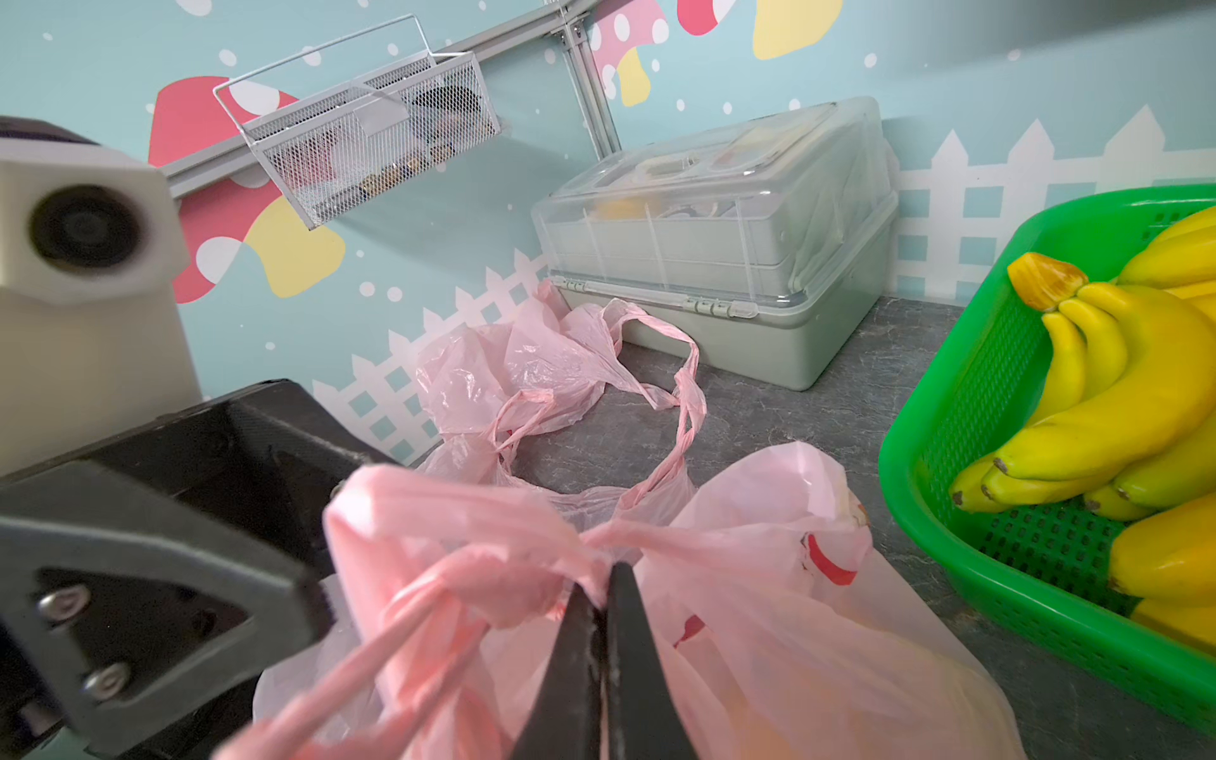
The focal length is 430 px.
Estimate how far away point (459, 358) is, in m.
0.59
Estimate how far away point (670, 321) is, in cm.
51.2
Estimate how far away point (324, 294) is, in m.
0.59
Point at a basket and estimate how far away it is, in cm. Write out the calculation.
Location: (339, 146)
Opposite edges: (258, 161), (471, 53)
Span in the image = √((471 - 258)² + (161 - 53)²) = 239 px
Actual span ≈ 24.9 cm
Depth = focal length · actual span / span in the image = 430 · 24.9 / 239 = 44.8 cm
